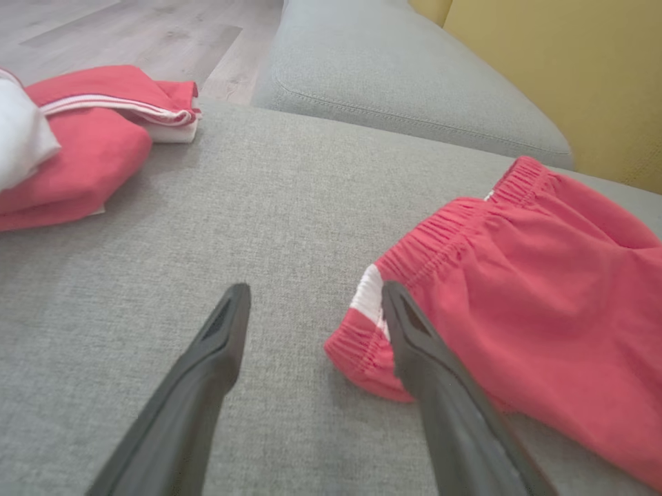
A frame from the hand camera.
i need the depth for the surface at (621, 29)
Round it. Roughly 23in.
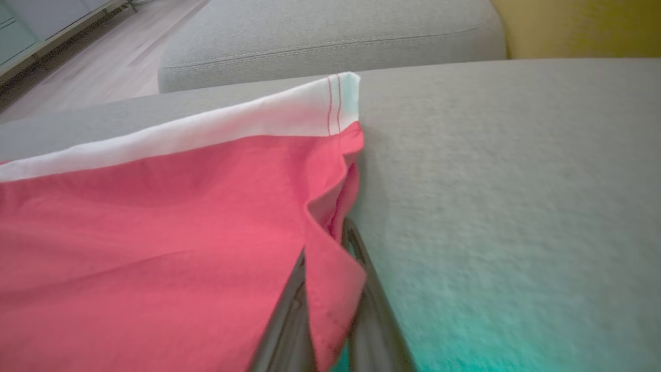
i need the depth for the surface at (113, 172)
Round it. Roughly 5in.
